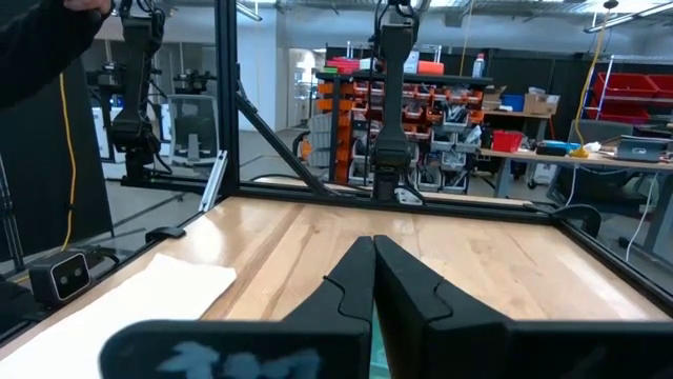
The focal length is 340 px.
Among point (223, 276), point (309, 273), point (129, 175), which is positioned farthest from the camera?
point (129, 175)

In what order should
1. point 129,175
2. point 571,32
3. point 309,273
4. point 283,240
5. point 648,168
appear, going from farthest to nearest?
point 571,32 → point 648,168 → point 129,175 → point 283,240 → point 309,273

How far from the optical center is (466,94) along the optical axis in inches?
85.57

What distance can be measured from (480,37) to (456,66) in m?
0.87

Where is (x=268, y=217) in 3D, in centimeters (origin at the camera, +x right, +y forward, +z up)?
(-13.8, 68.4, -5.3)

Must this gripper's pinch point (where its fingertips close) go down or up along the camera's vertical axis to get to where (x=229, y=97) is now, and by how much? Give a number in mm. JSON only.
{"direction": "up", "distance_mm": 219}

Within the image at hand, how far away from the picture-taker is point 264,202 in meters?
0.77

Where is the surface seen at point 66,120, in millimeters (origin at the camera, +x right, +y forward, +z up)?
(-1685, 2102, 438)

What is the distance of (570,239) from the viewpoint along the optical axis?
648mm

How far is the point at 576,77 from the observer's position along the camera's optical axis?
3.67 metres

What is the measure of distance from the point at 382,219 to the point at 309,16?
15.436ft

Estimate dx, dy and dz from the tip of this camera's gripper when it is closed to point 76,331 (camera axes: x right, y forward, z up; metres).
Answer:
(-0.271, 0.228, -0.121)

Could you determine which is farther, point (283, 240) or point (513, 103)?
point (513, 103)

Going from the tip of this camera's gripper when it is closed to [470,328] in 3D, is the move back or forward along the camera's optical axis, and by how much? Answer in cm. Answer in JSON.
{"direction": "back", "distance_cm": 6.5}

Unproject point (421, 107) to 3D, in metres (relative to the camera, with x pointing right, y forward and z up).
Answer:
(0.553, 2.262, 0.550)

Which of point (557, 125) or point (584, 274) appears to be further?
point (557, 125)

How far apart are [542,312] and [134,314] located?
477mm

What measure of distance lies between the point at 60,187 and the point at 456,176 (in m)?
2.57

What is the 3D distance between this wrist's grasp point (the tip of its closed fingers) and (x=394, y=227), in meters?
0.56

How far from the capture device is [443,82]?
85.64 inches

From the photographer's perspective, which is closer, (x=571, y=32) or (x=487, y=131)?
(x=487, y=131)

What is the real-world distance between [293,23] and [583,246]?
4901 mm

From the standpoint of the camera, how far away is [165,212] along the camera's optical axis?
112.36 inches

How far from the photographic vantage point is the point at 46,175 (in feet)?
6.73

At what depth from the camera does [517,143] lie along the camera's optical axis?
2.25 meters

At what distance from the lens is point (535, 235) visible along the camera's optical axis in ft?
2.17

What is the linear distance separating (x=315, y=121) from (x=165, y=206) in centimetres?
150.7
